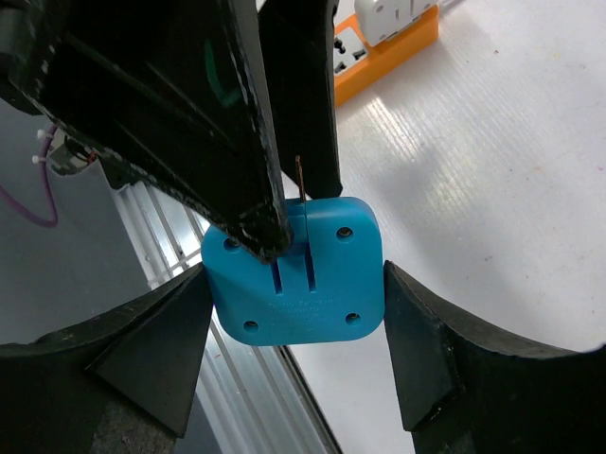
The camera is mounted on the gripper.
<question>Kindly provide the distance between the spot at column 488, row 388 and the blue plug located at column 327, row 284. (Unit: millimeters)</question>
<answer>77 mm or so.</answer>
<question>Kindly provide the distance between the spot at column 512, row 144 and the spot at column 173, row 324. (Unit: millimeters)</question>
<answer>290 mm or so.</answer>
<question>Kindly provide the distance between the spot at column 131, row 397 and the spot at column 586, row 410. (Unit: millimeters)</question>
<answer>85 mm or so.</answer>
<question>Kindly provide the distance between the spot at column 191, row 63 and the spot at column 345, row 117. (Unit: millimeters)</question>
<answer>259 mm or so.</answer>
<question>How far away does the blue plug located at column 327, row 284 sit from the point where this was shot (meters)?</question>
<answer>I'd say 0.134 m.</answer>
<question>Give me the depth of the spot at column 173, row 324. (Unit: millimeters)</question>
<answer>About 108 mm.</answer>
